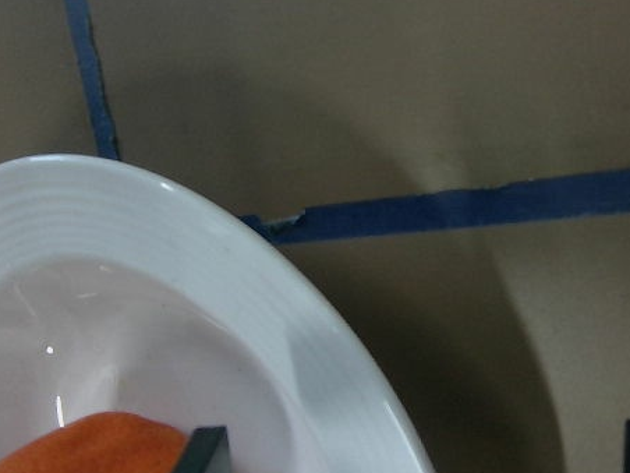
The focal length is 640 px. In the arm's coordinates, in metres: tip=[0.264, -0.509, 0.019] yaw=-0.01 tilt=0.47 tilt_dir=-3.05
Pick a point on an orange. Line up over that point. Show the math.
Orange: at (108, 462)
Spot straight below the gripper: (424, 441)
Error right in the picture ≈ -0.089 m
Error up in the picture ≈ -0.016 m
Picture right, in the arm's axes = (cos(yaw), sin(yaw)) = (cos(-0.01), sin(-0.01)) = (1.000, -0.010)
Picture up, in the arm's axes = (-sin(yaw), cos(yaw)) = (0.010, 1.000)
Move = error right × picture right + error up × picture up = -0.089 × (1.000, -0.010) + (-0.016) × (0.010, 1.000) = (-0.089, -0.015) m
Target = tip + move = (0.264, -0.509) + (-0.089, -0.015) = (0.175, -0.524) m
Length of the move = √((-0.089)² + (-0.015)²) = 0.090 m
Lined up to begin with (within 0.02 m)? 0.090 ≥ 0.02, so no
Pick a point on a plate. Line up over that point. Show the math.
Plate: at (91, 288)
Spot straight below the gripper: (424, 441)
Error right in the picture ≈ -0.106 m
Error up in the picture ≈ 0.029 m
Picture right, in the arm's axes = (cos(yaw), sin(yaw)) = (cos(-0.01), sin(-0.01)) = (1.000, -0.010)
Picture up, in the arm's axes = (-sin(yaw), cos(yaw)) = (0.010, 1.000)
Move = error right × picture right + error up × picture up = -0.106 × (1.000, -0.010) + 0.029 × (0.010, 1.000) = (-0.106, 0.030) m
Target = tip + move = (0.264, -0.509) + (-0.106, 0.030) = (0.158, -0.479) m
Length of the move = √((-0.106)² + 0.030²) = 0.110 m
Lined up to begin with (within 0.02 m)? 0.110 ≥ 0.02, so no
